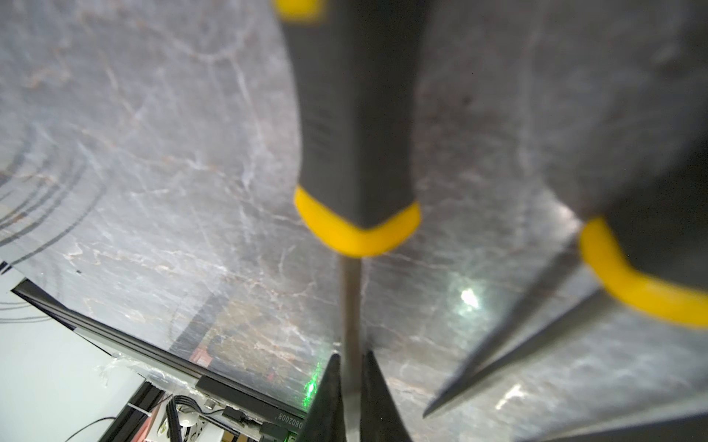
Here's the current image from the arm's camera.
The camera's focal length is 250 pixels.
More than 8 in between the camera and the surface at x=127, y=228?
No.

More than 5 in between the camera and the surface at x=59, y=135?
No.

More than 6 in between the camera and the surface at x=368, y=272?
No.

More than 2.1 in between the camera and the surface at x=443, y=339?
Yes.

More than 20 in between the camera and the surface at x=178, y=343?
No.

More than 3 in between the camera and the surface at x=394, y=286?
No.

